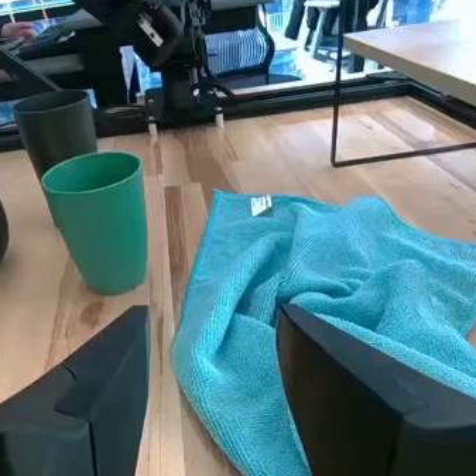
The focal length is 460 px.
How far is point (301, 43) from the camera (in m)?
3.405
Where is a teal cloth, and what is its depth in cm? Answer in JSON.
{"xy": [394, 281], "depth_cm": 29.8}
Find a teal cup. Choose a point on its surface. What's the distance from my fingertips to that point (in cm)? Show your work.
Where the fingertips would meet: pixel (220, 325), depth: about 10.9 cm
Teal cup: pixel (92, 206), depth: about 33.2 cm
Ahead = object depth - fingertip depth = 33.2 - 10.9 = 22.3 cm
Right of the fingertips: about -7.1 cm
Down from the fingertips: about -4.8 cm
Total distance = sqrt(ahead^2 + right^2 + down^2) = sqrt(22.3^2 + (-7.1)^2 + (-4.8)^2) = 23.9 cm
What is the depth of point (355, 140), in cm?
61.6
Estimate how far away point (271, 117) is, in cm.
74.3
